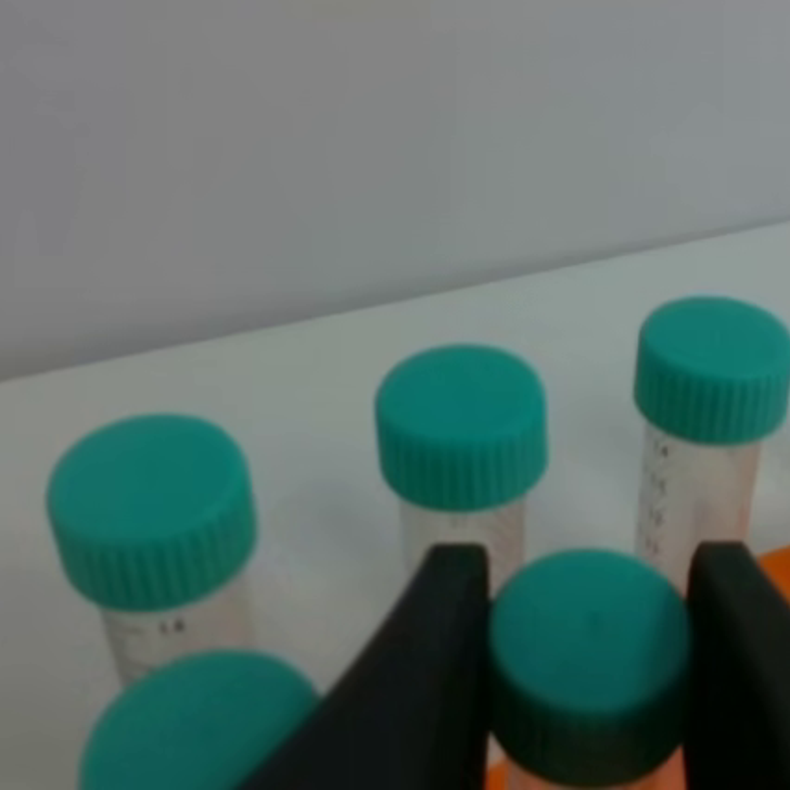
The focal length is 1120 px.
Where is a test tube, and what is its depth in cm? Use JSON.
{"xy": [590, 657], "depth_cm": 10.5}
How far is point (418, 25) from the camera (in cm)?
32.6
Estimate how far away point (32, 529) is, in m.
0.26
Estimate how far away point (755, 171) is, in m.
0.41
